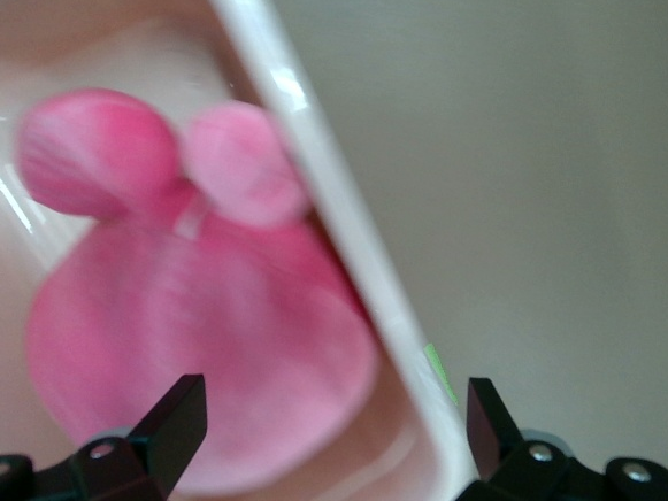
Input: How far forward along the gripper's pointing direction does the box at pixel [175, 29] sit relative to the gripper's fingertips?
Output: 13.6 centimeters
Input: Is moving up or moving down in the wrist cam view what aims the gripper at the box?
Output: Up
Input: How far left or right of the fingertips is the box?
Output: Left by 11.1 centimeters
